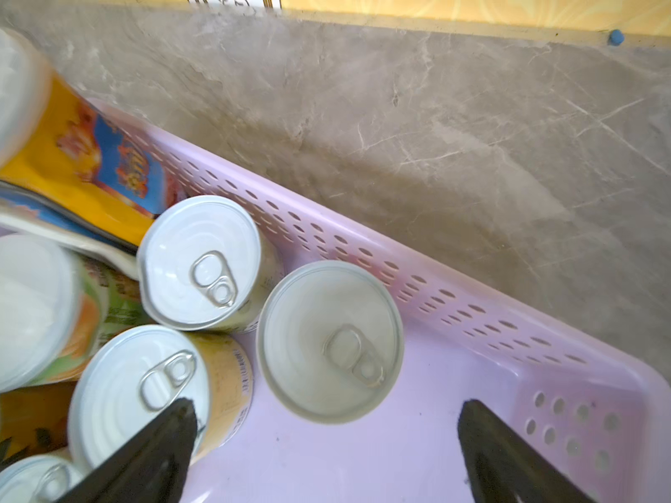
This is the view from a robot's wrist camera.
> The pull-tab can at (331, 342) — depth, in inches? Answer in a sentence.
In camera coordinates, the pull-tab can at (331, 342) has a depth of 5.7 in.
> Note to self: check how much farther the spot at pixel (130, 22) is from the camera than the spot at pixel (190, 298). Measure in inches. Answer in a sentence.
In this image, the spot at pixel (130, 22) is behind the spot at pixel (190, 298) by roughly 6.1 in.
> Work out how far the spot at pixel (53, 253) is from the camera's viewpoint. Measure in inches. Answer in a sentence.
The estimated depth of the spot at pixel (53, 253) from the camera is 5.4 in.
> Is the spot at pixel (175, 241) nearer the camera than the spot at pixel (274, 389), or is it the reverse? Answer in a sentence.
For the spot at pixel (175, 241) versus the spot at pixel (274, 389), closer to the camera is the spot at pixel (274, 389).
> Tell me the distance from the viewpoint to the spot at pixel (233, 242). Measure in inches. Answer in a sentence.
In this image, the depth of the spot at pixel (233, 242) is roughly 6.4 in.
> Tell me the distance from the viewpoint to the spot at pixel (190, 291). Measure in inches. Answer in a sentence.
Relative to the camera, the spot at pixel (190, 291) sits at a depth of 6.1 in.
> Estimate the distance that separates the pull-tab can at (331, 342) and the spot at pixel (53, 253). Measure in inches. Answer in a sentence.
The actual distance between the pull-tab can at (331, 342) and the spot at pixel (53, 253) is close to 5.8 in.
